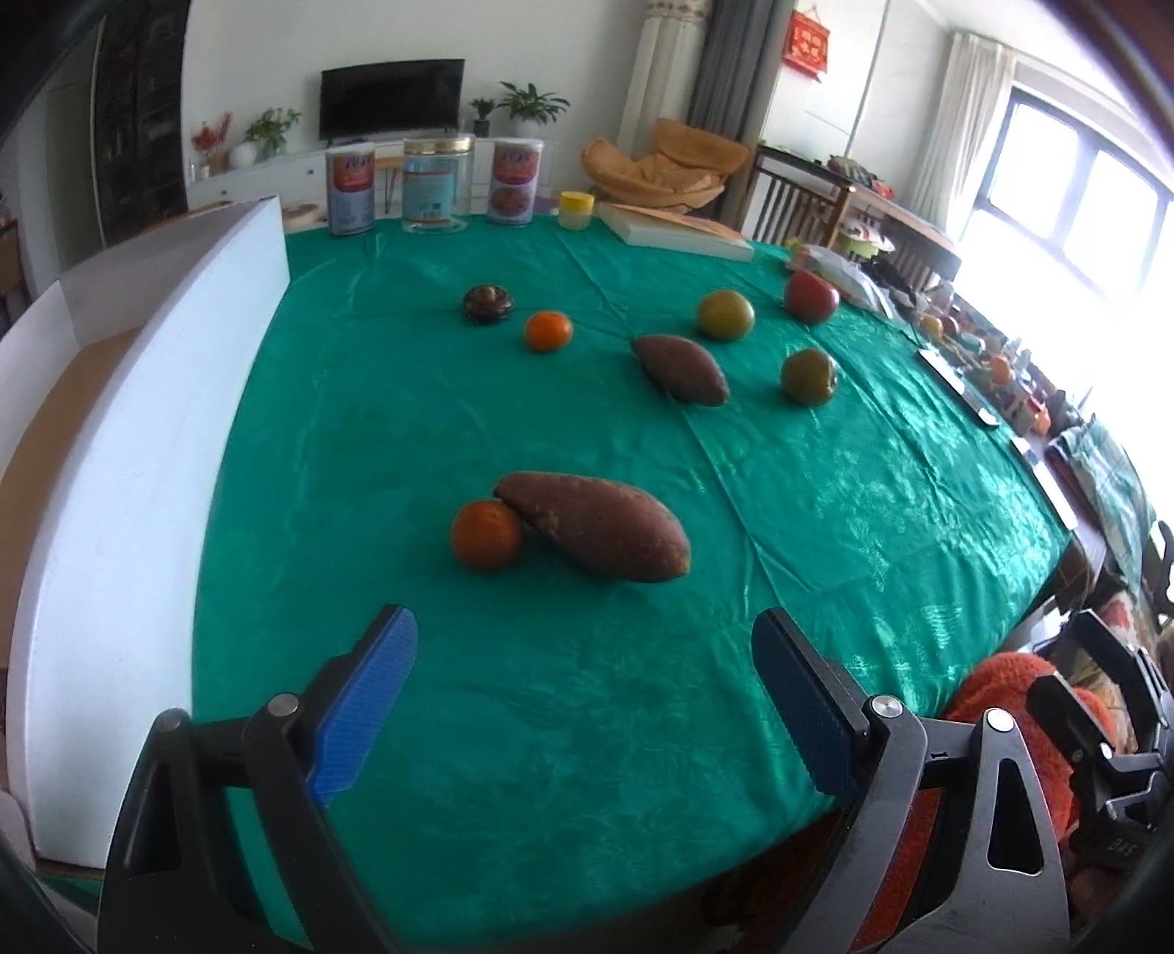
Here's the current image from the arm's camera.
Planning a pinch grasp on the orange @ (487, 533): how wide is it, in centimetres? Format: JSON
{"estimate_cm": 3.2}
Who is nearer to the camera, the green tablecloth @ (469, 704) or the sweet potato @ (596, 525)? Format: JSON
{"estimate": "green tablecloth"}
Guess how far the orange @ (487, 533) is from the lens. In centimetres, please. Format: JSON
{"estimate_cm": 18.8}
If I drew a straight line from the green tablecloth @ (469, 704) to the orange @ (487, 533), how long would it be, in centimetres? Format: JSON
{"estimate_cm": 7.1}
